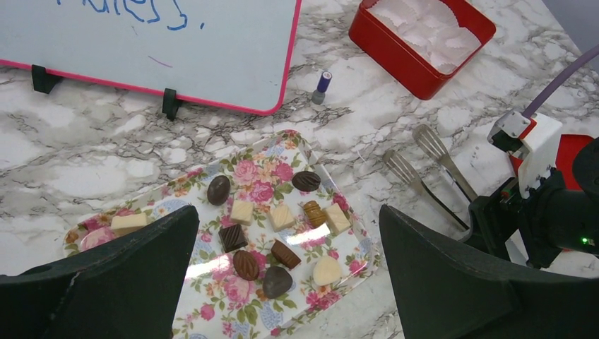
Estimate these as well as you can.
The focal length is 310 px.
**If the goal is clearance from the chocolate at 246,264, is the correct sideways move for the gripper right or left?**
Right.

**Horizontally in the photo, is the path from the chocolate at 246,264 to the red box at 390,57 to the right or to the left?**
Right.

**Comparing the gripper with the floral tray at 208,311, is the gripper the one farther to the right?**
Yep.

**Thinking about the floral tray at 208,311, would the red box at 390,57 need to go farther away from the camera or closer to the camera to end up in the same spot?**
Closer.

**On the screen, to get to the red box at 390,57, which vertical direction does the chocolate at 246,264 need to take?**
Up.

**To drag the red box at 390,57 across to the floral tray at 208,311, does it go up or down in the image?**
Down.

